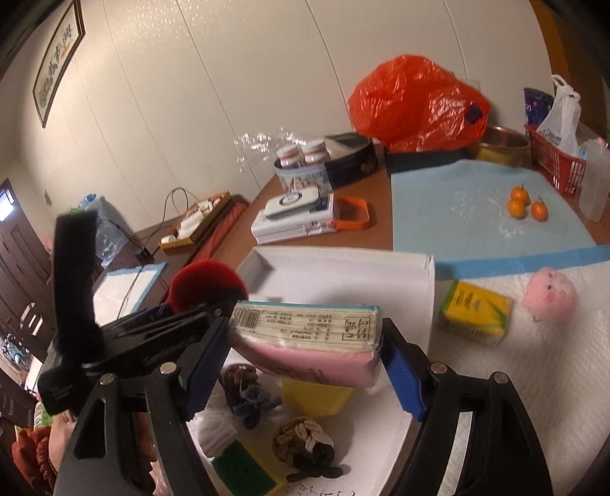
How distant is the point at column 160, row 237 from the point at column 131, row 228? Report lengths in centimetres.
61.8 cm
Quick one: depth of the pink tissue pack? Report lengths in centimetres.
9.3 cm
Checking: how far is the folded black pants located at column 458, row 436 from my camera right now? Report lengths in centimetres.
Not in frame
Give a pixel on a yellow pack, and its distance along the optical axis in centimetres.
column 474, row 316, 17.0 cm
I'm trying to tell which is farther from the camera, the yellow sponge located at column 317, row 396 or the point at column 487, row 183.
The point at column 487, row 183
